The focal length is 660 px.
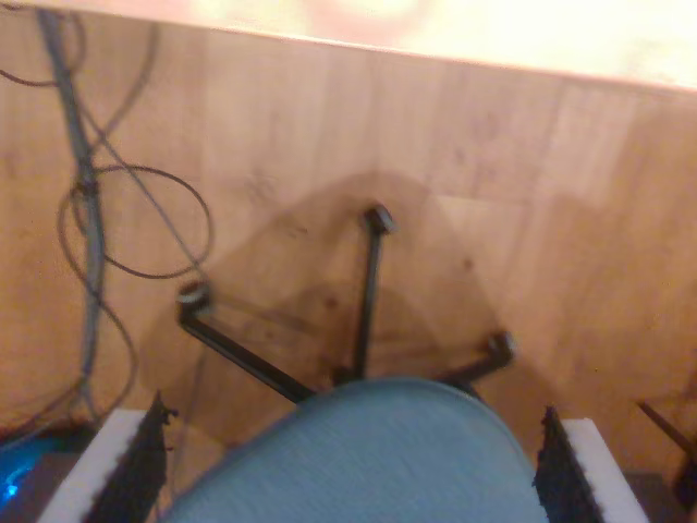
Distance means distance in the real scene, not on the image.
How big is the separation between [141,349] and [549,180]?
53.9 centimetres

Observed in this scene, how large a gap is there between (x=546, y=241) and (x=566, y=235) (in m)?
0.02

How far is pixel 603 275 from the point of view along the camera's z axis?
2.583 feet

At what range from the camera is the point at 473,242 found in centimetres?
75.9

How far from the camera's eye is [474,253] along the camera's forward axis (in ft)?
2.51

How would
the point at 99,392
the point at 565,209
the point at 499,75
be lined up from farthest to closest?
the point at 99,392
the point at 565,209
the point at 499,75

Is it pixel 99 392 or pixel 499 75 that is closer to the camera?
pixel 499 75

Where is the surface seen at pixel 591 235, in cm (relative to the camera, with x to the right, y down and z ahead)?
(26.9, -2.7, 76.2)

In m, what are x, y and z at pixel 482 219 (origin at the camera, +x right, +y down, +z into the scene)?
(0.142, -0.045, 0.746)

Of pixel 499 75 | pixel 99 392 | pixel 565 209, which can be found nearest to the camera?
pixel 499 75

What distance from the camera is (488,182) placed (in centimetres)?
72.5

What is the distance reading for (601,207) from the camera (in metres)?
0.74

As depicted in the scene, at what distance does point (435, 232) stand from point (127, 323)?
1.304ft

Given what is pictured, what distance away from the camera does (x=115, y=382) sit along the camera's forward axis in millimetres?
872

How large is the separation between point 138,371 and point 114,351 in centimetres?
4.1

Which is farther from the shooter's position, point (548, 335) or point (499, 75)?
point (548, 335)

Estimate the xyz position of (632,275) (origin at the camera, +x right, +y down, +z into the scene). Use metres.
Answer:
(0.325, 0.019, 0.788)

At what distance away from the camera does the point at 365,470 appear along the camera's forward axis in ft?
1.17

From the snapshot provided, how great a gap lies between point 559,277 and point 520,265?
52 millimetres

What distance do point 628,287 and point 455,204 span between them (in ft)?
0.79

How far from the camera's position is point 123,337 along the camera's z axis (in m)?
0.84

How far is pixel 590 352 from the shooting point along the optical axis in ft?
2.75

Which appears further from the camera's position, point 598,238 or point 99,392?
point 99,392
